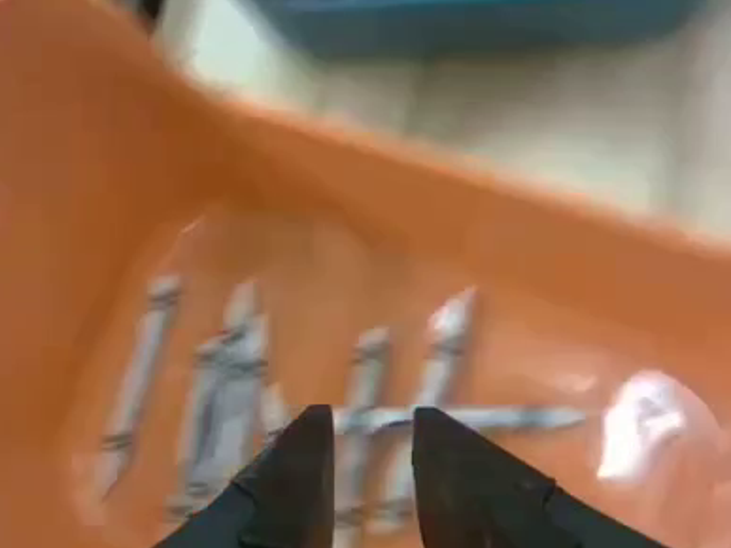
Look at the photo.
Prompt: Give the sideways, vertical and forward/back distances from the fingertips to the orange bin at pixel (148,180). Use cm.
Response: 7.5 centimeters left, then 2.9 centimeters up, then 13.8 centimeters forward

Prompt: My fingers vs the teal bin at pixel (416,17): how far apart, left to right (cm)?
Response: 2.5 centimeters right

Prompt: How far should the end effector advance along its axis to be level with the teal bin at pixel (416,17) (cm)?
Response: roughly 15.1 centimeters

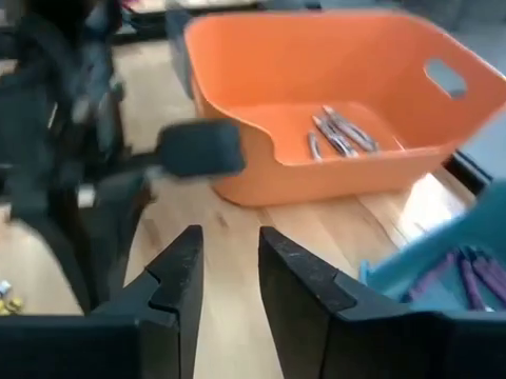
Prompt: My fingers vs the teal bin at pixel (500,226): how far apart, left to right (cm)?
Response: 24.5 centimeters right

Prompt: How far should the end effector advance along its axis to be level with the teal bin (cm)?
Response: roughly 16.7 centimeters

